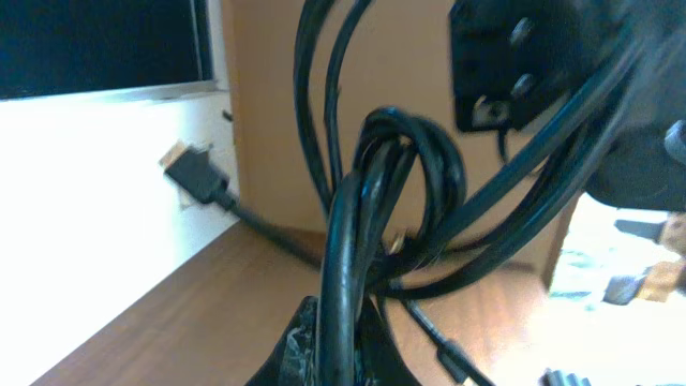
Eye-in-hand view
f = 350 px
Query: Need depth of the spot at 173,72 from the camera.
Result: approximately 30.8 in
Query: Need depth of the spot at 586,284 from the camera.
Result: approximately 75.3 in
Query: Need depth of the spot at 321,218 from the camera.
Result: approximately 38.6 in
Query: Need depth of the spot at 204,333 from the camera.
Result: approximately 24.2 in
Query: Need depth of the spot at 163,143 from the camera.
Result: approximately 28.2 in
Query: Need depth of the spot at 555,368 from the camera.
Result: approximately 21.6 in
